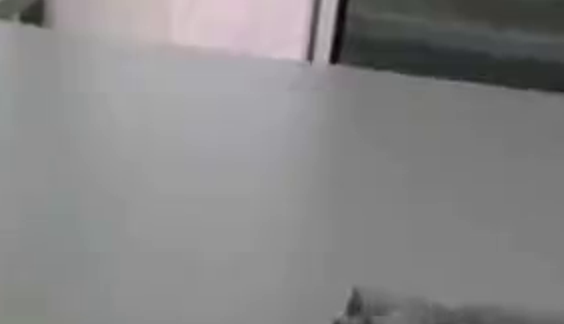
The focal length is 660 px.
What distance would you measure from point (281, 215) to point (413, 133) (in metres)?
0.167

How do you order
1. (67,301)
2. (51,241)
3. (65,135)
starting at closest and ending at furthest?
(67,301) → (51,241) → (65,135)

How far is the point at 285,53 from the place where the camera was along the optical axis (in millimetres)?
1746

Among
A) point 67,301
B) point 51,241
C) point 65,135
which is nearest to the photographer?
point 67,301

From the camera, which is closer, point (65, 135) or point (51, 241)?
point (51, 241)

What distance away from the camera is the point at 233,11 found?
5.668 feet

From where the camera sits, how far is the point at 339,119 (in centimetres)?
48.2

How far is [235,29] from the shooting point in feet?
5.723

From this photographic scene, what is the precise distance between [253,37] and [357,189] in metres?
1.408

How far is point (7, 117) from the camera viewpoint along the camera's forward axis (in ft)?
1.387

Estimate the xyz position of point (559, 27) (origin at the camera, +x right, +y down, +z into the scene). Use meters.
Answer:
(0.535, -0.261, 1.219)

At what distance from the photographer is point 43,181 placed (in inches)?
13.98

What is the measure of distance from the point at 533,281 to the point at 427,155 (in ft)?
0.480

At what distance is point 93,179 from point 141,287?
10.0 cm

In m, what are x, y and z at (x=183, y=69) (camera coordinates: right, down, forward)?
(-0.076, -0.074, 0.544)

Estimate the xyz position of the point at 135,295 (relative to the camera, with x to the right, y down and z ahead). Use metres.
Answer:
(-0.058, 0.054, 0.277)

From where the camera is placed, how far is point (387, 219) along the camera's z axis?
1.156 ft

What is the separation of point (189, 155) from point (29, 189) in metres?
0.092

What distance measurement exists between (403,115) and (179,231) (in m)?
0.244

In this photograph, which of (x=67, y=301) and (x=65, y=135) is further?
(x=65, y=135)

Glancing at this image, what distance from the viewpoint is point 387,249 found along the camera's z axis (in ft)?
1.060

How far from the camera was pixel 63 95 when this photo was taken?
466 mm
